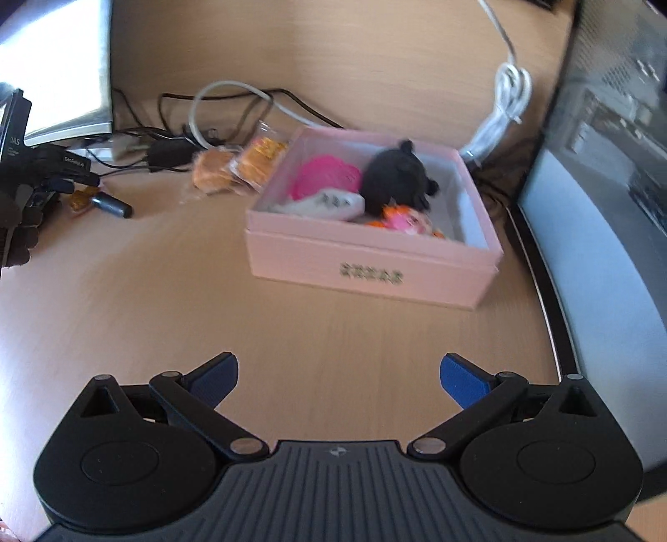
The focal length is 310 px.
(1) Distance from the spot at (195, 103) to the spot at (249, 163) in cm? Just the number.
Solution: 12.6
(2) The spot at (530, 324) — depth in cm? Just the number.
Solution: 24.9
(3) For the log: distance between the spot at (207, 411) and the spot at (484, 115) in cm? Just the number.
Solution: 42.5
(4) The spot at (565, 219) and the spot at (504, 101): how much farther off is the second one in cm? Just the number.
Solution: 5.4
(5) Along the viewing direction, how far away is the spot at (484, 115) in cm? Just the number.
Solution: 33.4
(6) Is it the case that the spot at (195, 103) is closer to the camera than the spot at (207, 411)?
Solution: no
